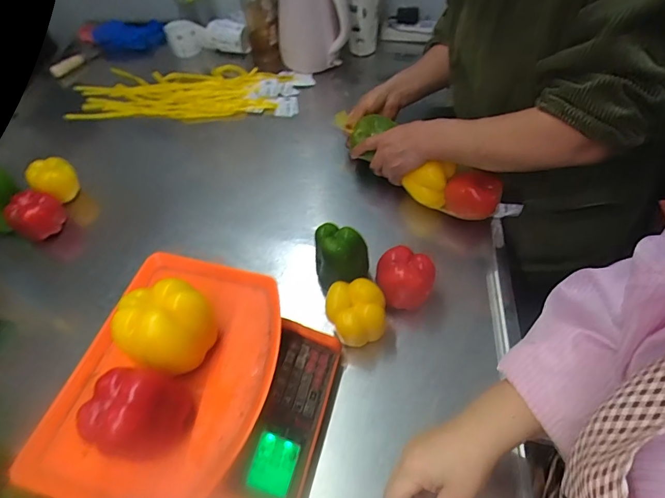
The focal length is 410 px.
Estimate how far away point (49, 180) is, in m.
0.726
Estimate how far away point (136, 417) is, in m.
0.365
